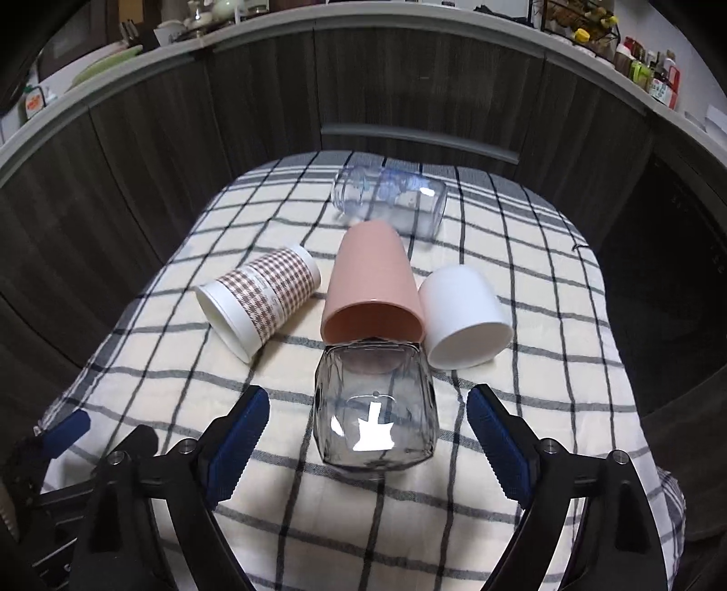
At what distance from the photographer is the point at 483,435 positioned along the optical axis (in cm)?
9.2

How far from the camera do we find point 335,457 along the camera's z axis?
102 millimetres

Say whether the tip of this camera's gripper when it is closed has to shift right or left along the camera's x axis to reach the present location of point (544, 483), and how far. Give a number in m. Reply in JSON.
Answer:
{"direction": "right", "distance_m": 0.046}

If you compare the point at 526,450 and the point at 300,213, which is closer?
the point at 526,450

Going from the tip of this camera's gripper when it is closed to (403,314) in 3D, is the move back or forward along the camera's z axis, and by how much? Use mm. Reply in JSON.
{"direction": "forward", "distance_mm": 79}

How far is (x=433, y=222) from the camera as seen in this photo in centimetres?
27.6

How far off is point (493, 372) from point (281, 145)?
0.89m

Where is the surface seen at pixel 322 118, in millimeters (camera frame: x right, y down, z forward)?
(-130, -571, 668)

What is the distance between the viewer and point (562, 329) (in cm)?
24.0

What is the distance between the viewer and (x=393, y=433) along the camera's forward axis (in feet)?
0.35

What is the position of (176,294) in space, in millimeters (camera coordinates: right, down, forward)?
(-213, -22, 261)

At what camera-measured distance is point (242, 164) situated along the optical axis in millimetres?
839

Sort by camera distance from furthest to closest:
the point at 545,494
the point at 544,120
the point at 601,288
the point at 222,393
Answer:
the point at 544,120
the point at 601,288
the point at 222,393
the point at 545,494

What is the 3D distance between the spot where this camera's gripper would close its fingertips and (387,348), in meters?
0.02

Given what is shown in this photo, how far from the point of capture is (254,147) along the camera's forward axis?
77.4 cm

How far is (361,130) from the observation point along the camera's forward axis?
680 mm

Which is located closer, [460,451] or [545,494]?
[545,494]

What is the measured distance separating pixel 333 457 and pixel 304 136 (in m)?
0.89

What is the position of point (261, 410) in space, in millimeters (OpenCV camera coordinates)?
(-42, 38, 102)

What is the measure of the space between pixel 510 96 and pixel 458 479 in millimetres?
807

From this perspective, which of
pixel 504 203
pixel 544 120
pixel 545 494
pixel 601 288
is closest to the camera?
pixel 545 494

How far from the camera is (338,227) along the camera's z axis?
0.32 metres

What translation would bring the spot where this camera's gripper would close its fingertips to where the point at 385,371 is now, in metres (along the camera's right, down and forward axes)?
(0.007, -0.011, -0.005)

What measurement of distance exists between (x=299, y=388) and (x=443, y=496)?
0.446 feet

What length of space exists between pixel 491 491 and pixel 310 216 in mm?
349

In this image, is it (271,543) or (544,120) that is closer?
(271,543)

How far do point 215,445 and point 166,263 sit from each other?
32.6 cm
